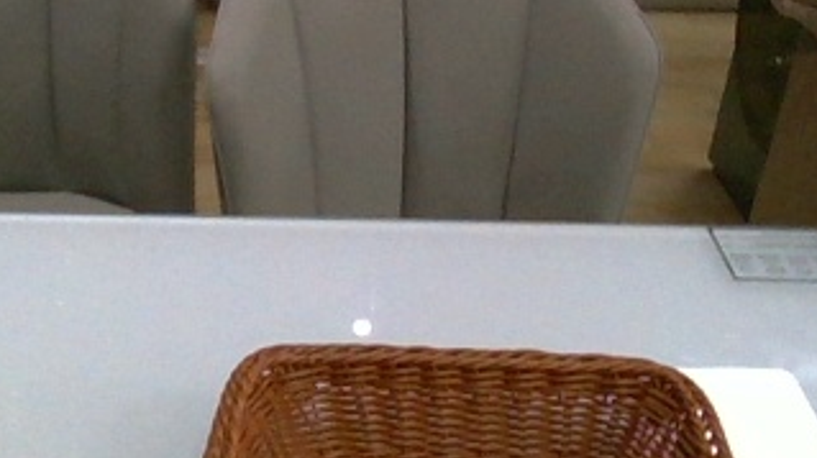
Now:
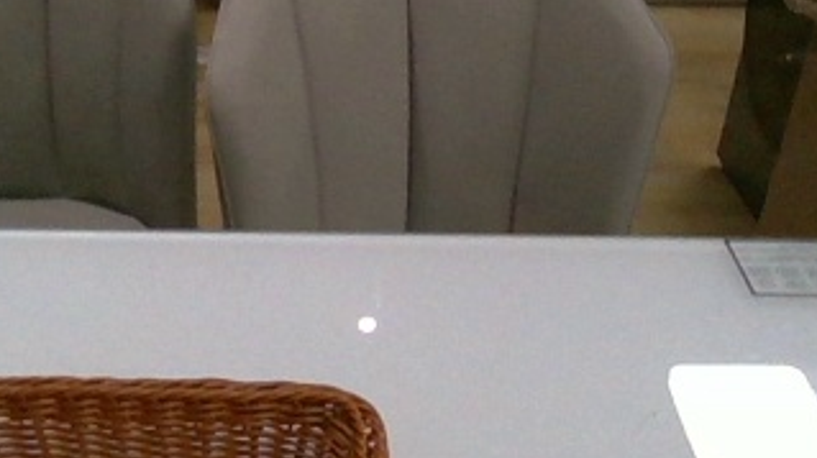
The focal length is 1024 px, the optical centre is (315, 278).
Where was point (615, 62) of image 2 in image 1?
[606, 59]
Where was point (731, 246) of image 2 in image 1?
[714, 234]
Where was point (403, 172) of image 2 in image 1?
[398, 168]
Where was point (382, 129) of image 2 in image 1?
[378, 123]
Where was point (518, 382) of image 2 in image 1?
hidden
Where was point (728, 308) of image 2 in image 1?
[712, 293]
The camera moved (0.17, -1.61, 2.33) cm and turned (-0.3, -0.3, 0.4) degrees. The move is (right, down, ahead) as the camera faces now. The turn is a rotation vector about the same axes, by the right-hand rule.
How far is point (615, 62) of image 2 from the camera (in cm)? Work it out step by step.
In image 1: (606, 59)
Lens distortion: small
With the camera's turn undone = (606, 59) rotated by (0.3, 0.3, -0.4) degrees = (611, 51)
Parallax in y = 51 - 62 = -11 px
Pixels from centre = 51 - 278 = -227 px
Depth = (focal length · move down - pixels from centre · move ahead) / parallax = (1024 · (-1.61) - (-227) · 2.33) / (-11) = (-1648.64 - (-528.91)) / (-11) = -1119.73 / (-11) = 101.8 cm
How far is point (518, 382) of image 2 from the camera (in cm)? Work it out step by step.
In image 1: hidden, so can't triangulate
Estimated depth ≈ 64.6 cm
